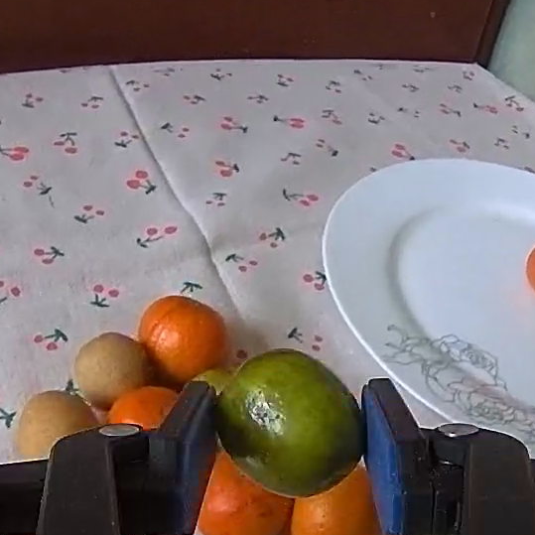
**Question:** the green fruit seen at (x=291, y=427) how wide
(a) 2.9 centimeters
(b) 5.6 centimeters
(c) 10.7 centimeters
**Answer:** (a)

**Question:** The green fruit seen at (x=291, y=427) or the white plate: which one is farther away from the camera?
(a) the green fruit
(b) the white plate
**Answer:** (b)

